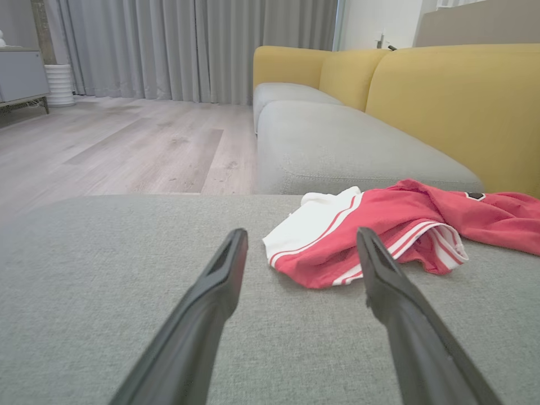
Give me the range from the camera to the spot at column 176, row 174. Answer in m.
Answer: 1.411
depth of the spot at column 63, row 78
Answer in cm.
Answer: 257.1
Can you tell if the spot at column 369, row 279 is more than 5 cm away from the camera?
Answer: yes
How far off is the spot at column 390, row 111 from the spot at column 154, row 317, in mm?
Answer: 1348
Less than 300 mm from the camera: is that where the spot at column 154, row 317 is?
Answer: yes
